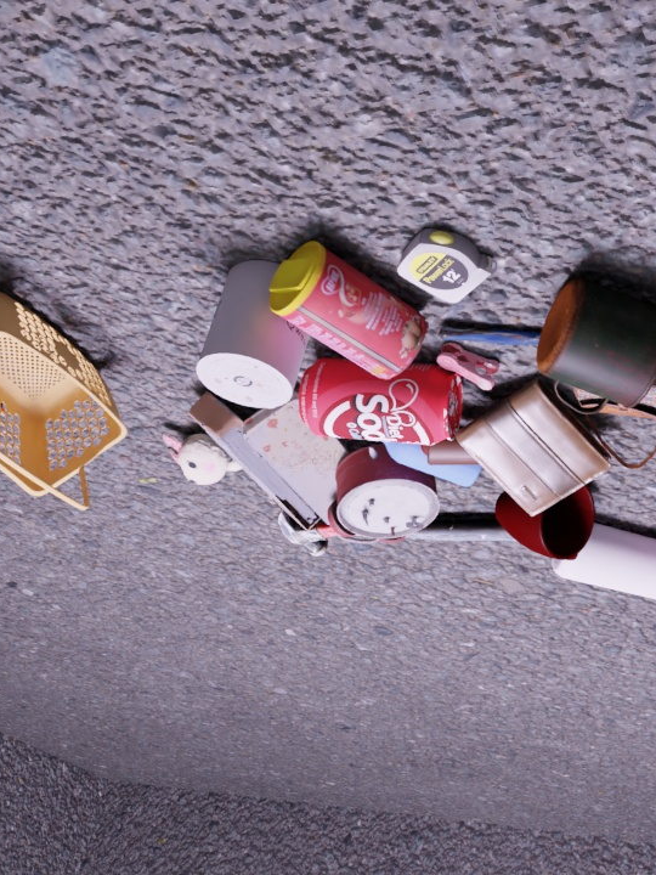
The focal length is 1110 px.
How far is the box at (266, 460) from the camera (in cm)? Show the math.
Edge pixels: (198, 400), (328, 520)
Physical span ≈ 19.2 cm
Span in the image = √((328 - 198)² + (520 - 400)²) = 177 px
Distance from the camera = focal length × physical span / span in the image = 1110 × 19.2 / 177 = 120.4 cm
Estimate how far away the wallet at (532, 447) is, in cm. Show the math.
Edge pixels: (496, 405), (566, 497)
Physical span ≈ 10.9 cm
Span in the image = √((566 - 496)² + (497 - 405)²) = 116 px
Distance from the camera = focal length × physical span / span in the image = 1110 × 10.9 / 116 = 104.3 cm
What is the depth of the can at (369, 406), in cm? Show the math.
Edge pixels: (297, 396), (462, 406)
Physical span ≈ 15.4 cm
Span in the image = √((462 - 297)² + (406 - 396)²) = 165 px
Distance from the camera = focal length × physical span / span in the image = 1110 × 15.4 / 165 = 103.6 cm
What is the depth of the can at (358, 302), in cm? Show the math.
Edge pixels: (279, 266), (415, 357)
Physical span ≈ 13.6 cm
Span in the image = √((415 - 279)² + (357 - 266)²) = 164 px
Distance from the camera = focal length × physical span / span in the image = 1110 × 13.6 / 164 = 92.0 cm
